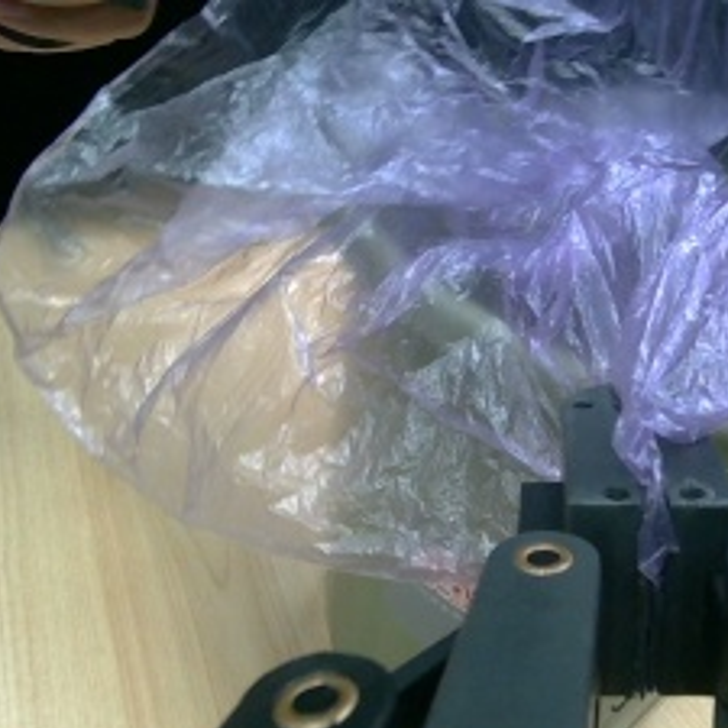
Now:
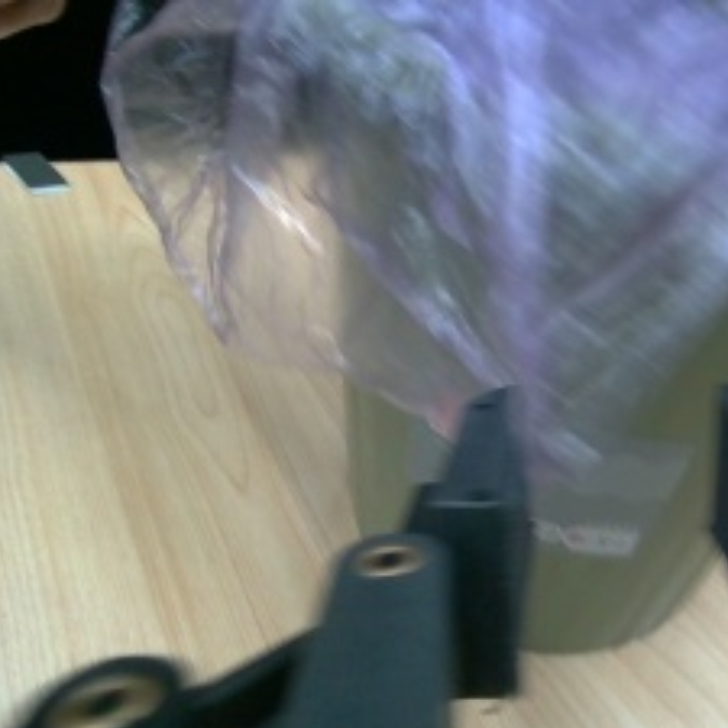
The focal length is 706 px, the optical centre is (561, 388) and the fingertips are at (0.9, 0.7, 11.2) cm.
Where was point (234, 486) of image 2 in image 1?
[214, 582]
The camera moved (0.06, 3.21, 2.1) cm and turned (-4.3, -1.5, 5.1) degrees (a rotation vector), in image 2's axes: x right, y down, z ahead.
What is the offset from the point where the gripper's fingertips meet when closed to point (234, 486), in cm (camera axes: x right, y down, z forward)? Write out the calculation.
Same point in image 1: (214, 582)
Lens distortion: small
Without the rotation = (214, 582) rotated by (4.3, 1.5, -5.1) degrees = (259, 552)
Parallax in y = 552 - 486 = 66 px
Pixels from centre = 552 - 388 = 164 px
Depth = (focal length * move down - pixels from centre * move ahead) / parallax = (706 * 3.21 - 164 * 2.1) / 66 = (2266.26 - 344.4) / 66 = 1921.86 / 66 = 29.1 cm
Right of the camera = (x - centre x) * depth / focal length = (234 - 561) * 29.1 / 706 = -13.5 cm
Down from the camera = (y - centre y) * depth / focal length = (486 - 388) * 29.1 / 706 = 4.0 cm
Offset = (right, down, depth) - fingertips = (-13.5, 4.0, 29.1) - (0.9, 0.7, 11.2) = (-14.4, 3.3, 17.9) cm
Between the fingers? no
